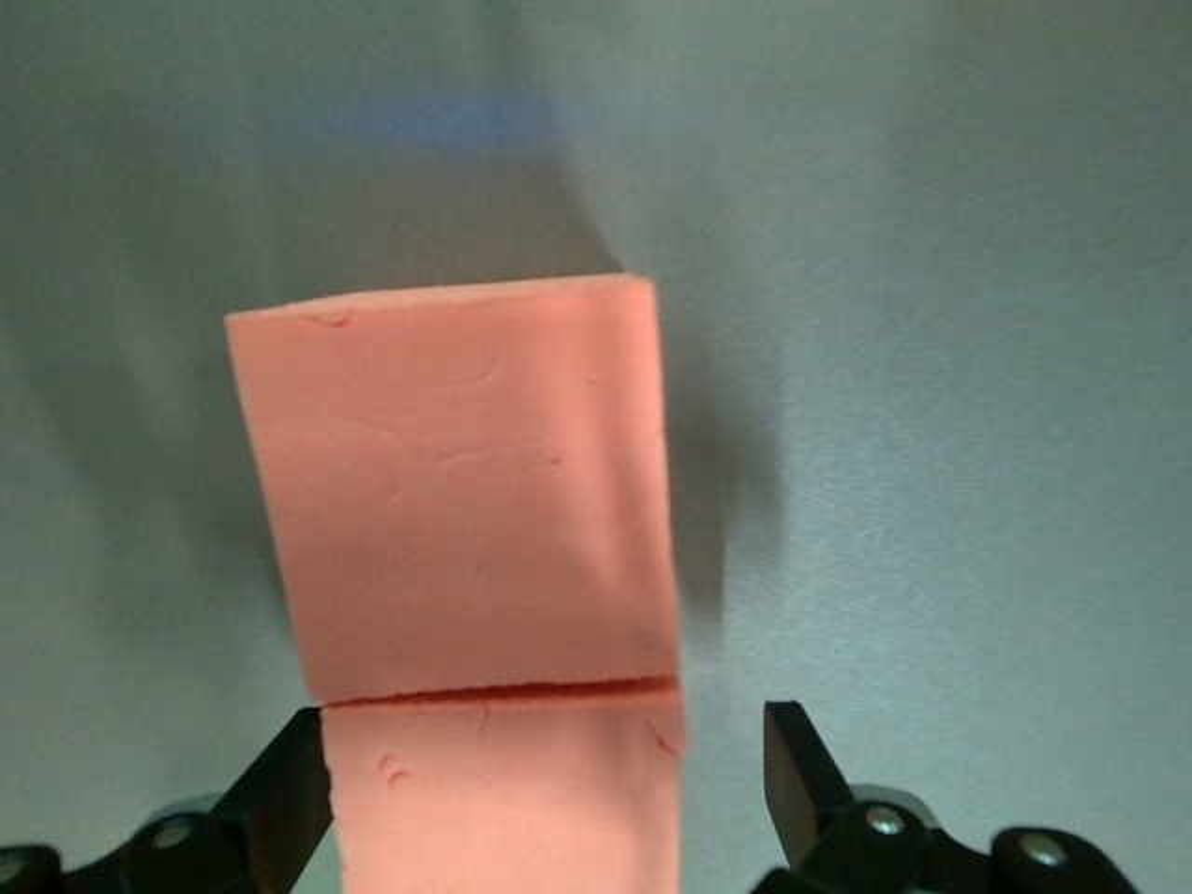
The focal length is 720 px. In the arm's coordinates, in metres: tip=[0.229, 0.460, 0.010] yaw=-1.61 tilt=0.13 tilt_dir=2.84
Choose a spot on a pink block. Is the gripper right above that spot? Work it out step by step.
Pink block: pixel (528, 792)
Where the gripper would land: (553, 712)
Offset right in the picture ≈ -0.001 m
Offset up in the picture ≈ 0.014 m, after correcting for the viewing angle (in raw pixels, the point is below the landing spot)
Picture right, in the arm's axes = (cos(yaw), sin(yaw)) = (cos(-1.61), sin(-1.61)) = (-0.039, -0.999)
Picture up, in the arm's axes = (-sin(yaw), cos(yaw)) = (0.999, -0.039)
Move = offset right × picture right + offset up × picture up = -0.001 × (-0.039, -0.999) + 0.014 × (0.999, -0.039) = (0.014, 0.000) m
Goal = tip + move = (0.229, 0.460) + (0.014, 0.000) = (0.243, 0.460) m
Length of the move = √(0.014² + 0.000²) = 0.014 m
Lined up (within 0.02 m)? 0.014 < 0.02, so yes
